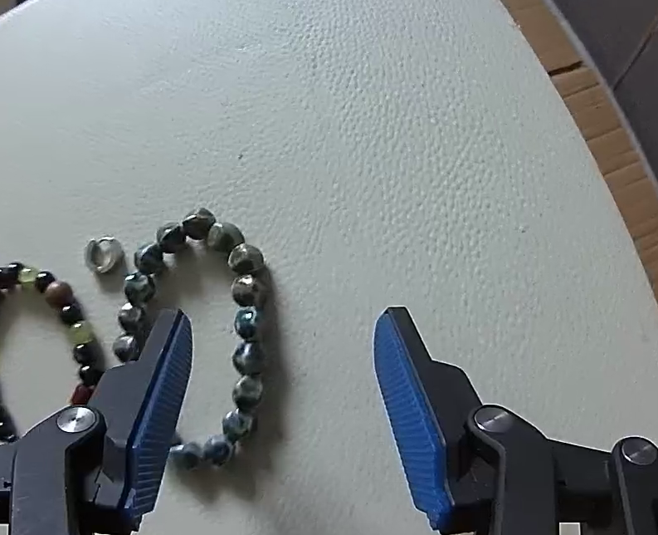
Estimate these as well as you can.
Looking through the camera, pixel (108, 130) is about 16.6cm away.
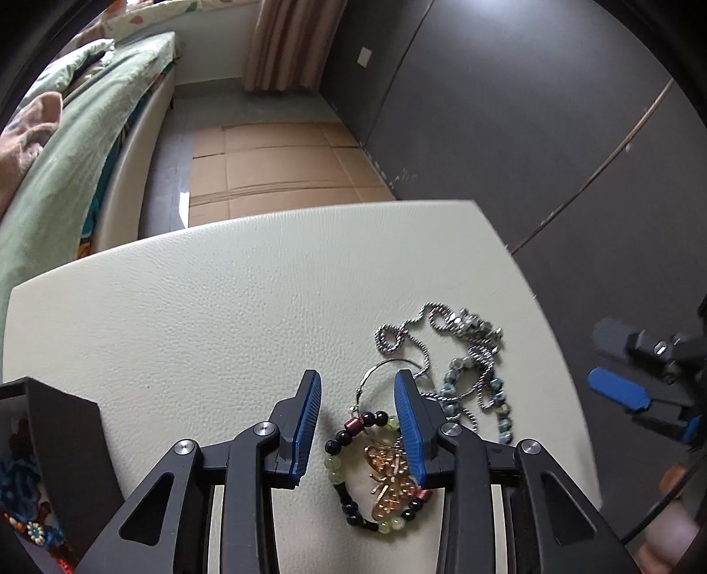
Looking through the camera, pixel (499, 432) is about 14.7cm away.
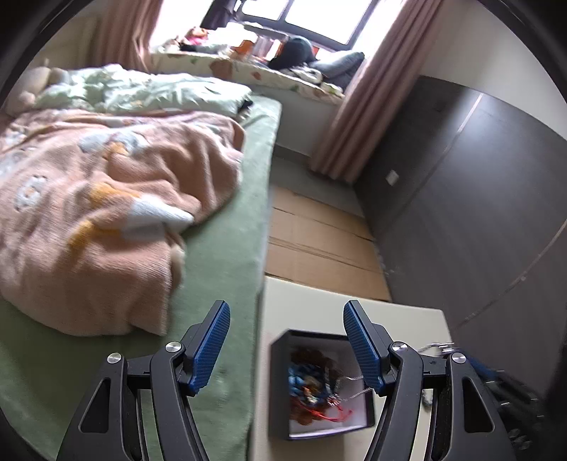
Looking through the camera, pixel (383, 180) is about 136.1cm away.
